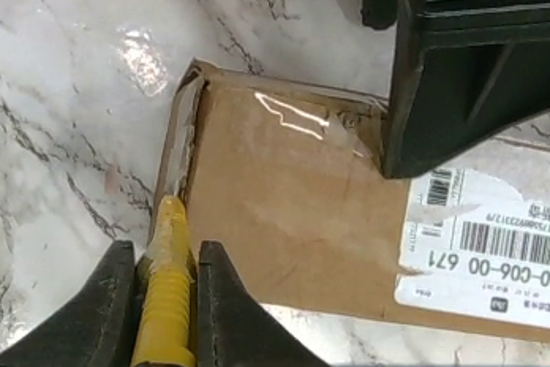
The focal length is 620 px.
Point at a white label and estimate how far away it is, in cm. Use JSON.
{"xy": [489, 252], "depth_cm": 22.3}
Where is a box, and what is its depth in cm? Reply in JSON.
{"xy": [528, 242], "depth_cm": 22.6}
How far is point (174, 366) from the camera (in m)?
0.090
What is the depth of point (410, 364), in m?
0.297
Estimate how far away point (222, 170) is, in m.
0.214
